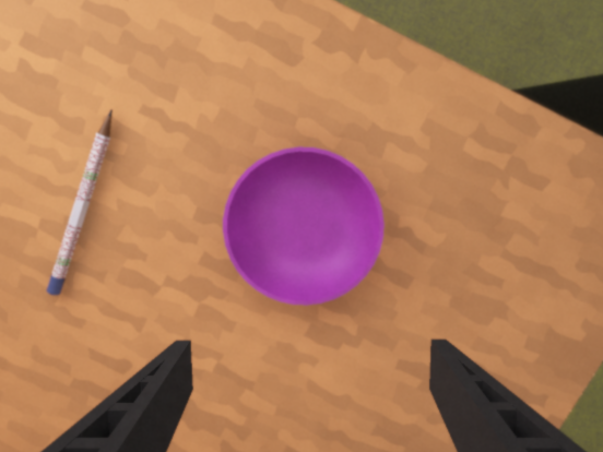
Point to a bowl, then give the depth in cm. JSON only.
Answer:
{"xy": [303, 225], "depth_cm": 39.8}

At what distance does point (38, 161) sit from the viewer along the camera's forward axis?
0.397 meters

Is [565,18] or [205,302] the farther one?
[565,18]

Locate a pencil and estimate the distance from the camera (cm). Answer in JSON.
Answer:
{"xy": [80, 206], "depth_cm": 39.3}

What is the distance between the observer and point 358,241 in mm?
391

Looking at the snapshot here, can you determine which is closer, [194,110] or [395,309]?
[194,110]

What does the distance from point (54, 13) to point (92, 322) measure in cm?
23.2

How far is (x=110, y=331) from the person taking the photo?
421 millimetres

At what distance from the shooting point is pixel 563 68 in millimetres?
1173

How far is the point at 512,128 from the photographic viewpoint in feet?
1.267

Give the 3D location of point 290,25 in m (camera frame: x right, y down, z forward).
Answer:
(-0.008, -0.142, 0.376)

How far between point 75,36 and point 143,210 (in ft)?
0.434

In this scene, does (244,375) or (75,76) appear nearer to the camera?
(75,76)

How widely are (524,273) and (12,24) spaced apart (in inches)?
16.51

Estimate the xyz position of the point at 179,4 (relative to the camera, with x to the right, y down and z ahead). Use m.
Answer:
(-0.086, -0.156, 0.374)

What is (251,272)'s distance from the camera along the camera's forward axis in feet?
1.269

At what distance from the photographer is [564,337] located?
1.363 feet

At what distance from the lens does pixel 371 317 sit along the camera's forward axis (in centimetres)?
41.5

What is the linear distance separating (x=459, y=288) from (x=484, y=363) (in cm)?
6.6
